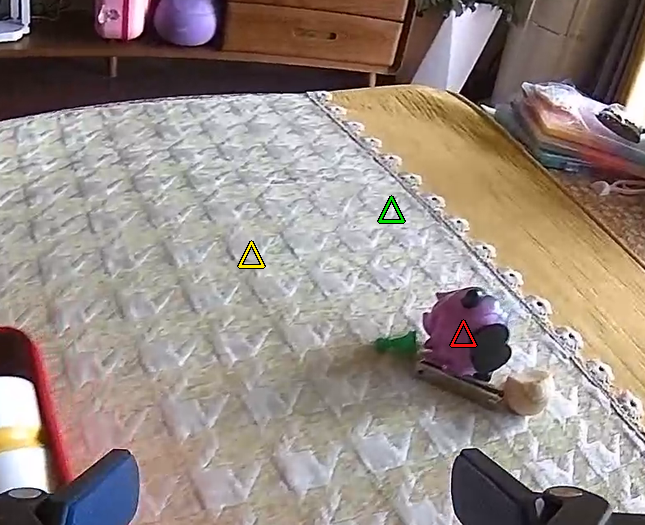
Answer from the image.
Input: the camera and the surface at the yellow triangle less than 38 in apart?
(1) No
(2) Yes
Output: (2)
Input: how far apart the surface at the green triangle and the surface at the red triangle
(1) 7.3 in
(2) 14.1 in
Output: (1)
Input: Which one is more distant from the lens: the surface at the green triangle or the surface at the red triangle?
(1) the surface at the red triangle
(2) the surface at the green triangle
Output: (2)
